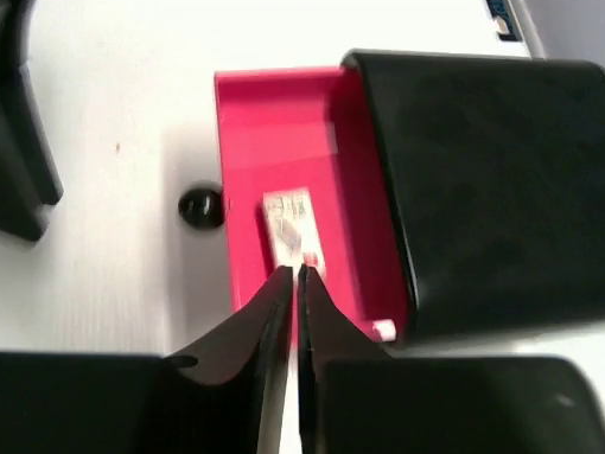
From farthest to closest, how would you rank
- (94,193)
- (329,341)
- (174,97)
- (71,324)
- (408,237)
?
(174,97) → (94,193) → (71,324) → (408,237) → (329,341)

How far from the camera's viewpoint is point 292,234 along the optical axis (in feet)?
0.940

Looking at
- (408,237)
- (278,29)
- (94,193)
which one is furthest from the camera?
(278,29)

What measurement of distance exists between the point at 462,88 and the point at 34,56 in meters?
0.396

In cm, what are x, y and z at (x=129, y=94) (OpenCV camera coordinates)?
(-16.7, -12.9, 45.2)

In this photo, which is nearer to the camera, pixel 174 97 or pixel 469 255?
pixel 469 255

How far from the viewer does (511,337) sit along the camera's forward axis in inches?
10.75

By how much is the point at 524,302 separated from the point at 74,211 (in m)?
0.356

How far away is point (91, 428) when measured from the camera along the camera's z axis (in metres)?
0.031

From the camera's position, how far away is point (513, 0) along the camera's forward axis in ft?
2.047

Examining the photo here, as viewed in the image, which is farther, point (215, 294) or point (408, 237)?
point (215, 294)

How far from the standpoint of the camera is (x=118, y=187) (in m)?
0.417

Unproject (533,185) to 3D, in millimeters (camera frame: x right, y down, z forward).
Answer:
(141, -25, 277)

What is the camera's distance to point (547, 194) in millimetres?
277

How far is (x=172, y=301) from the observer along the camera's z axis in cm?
39.2

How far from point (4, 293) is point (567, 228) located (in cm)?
40.7

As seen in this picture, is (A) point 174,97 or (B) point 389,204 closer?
(B) point 389,204

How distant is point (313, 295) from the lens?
4.54 inches

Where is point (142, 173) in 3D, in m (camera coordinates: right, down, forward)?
(-0.145, -0.049, 0.426)

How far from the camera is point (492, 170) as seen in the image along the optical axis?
0.275 meters

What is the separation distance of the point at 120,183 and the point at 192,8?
0.723 ft

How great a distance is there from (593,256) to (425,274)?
112 mm

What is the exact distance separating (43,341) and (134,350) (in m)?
0.068
